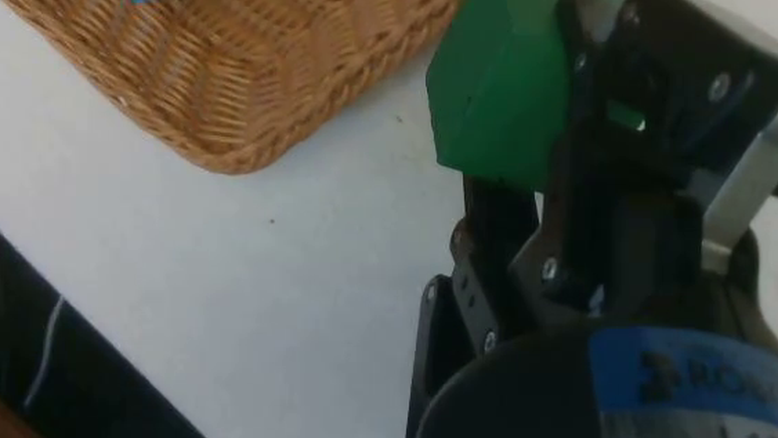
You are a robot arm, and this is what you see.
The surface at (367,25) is 0.038 meters above the table.
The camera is 0.400 meters above the table.
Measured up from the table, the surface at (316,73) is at 0.042 meters.
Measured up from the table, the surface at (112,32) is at 0.042 meters.
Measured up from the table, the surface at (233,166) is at 0.058 meters.
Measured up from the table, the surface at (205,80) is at 0.024 meters.
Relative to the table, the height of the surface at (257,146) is 0.057 meters.
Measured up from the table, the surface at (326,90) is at 0.059 meters.
